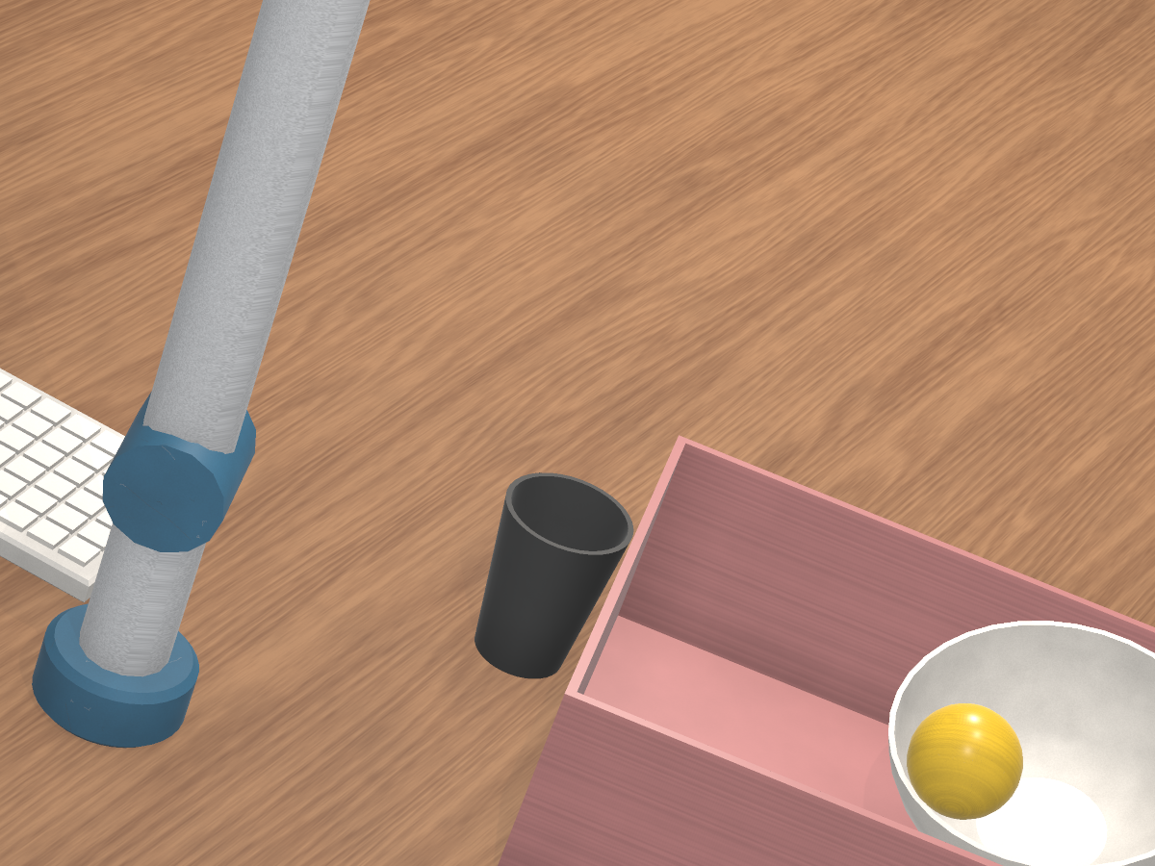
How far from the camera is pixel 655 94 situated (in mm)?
2610

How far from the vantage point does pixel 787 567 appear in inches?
80.19

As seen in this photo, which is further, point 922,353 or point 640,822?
point 922,353

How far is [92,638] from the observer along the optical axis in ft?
6.050

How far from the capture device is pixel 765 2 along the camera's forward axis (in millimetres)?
2786

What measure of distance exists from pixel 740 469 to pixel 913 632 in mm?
130

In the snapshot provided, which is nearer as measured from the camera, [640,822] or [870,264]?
[640,822]

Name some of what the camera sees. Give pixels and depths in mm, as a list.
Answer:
- ball (964,761): 1842 mm

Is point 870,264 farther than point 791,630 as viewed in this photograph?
Yes

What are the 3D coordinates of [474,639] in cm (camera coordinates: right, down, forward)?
(-5.4, 10.9, 202.0)

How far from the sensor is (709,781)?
5.914 ft

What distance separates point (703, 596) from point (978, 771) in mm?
261

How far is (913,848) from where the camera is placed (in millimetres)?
1793

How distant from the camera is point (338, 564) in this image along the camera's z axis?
6.694 ft

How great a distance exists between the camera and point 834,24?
2.791 meters

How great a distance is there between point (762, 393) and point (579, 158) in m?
0.260

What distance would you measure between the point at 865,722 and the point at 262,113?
0.566 m

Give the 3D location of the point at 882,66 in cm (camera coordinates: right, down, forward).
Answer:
(22.0, -26.4, 275.7)
